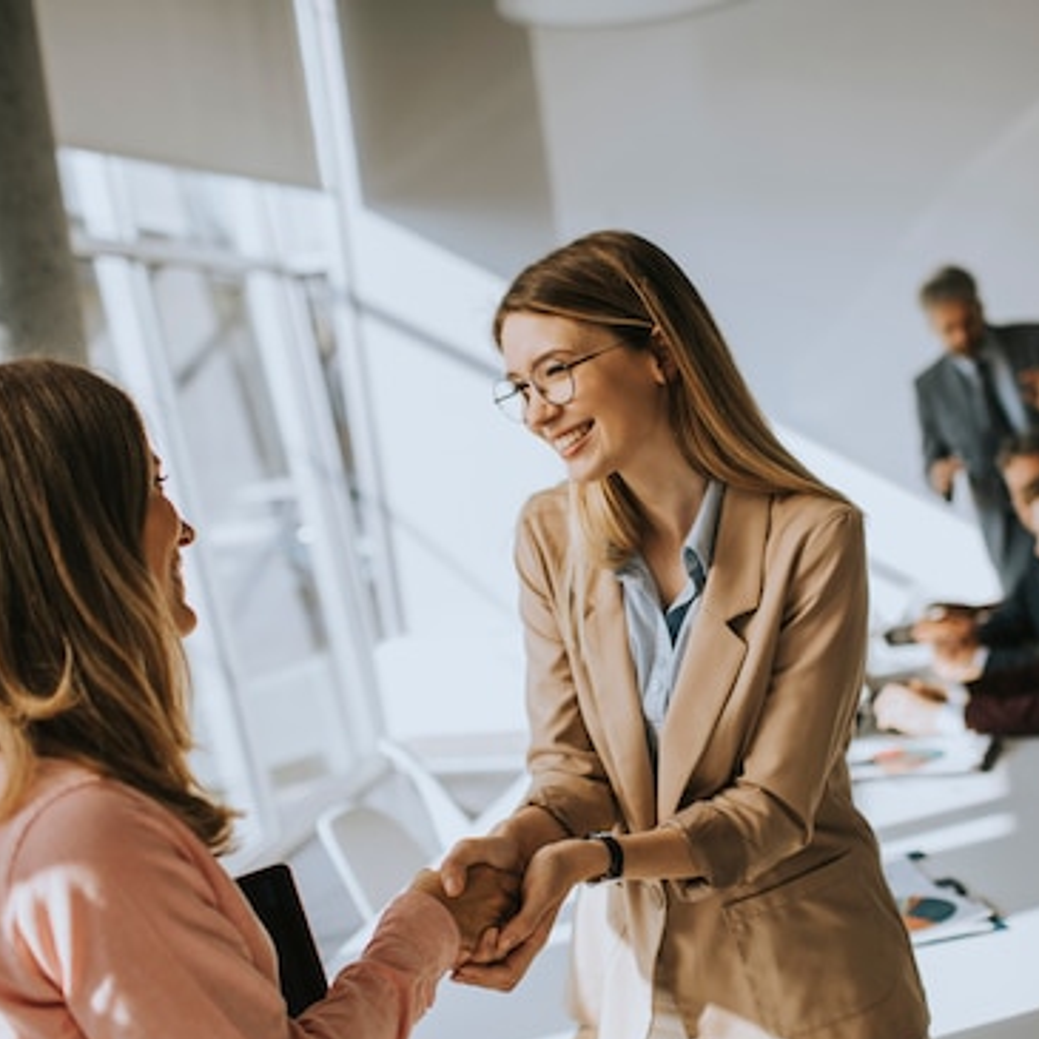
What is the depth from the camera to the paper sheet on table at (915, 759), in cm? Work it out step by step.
Opposite edges: (847, 757), (998, 753)
Physical size across the view ≈ 35.8 cm
Size in pixels = √((998 - 847)² + (757 - 753)²) = 151 px
Focal length ≈ 1520 px
Depth = focal length · physical size / size in pixels = 1520 · 35.8 / 151 = 360.4 cm
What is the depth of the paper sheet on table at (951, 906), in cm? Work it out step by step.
Opposite edges: (919, 855), (949, 941)
Physical size across the view ≈ 15.5 cm
Size in pixels = √((949 - 919)² + (941 - 855)²) = 91 px
Depth = focal length · physical size / size in pixels = 1520 · 15.5 / 91 = 258.9 cm
